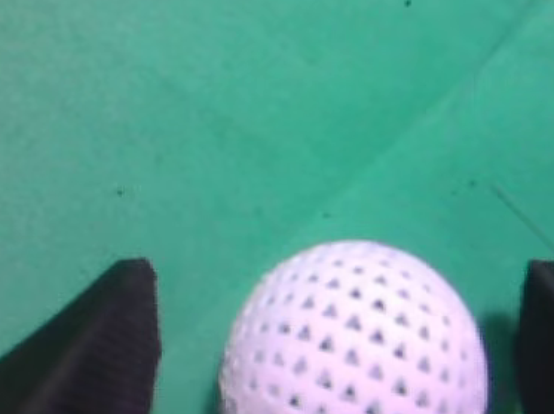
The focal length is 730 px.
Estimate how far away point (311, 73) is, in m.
0.13
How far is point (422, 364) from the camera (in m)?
0.09
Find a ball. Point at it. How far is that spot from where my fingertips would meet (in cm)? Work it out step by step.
Where the fingertips would meet: at (345, 317), depth ≈ 12.0 cm
Ball: at (355, 368), depth ≈ 9.2 cm
Ahead = object depth - fingertip depth = 9.2 - 12.0 = -2.8 cm
Right of the fingertips ≈ 0.1 cm
Down from the fingertips ≈ -0.1 cm
Distance = √(ahead² + right² + down²) = √((-2.8)² + 0.1² + (-0.1)²) = 2.8 cm
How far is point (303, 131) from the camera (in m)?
0.13
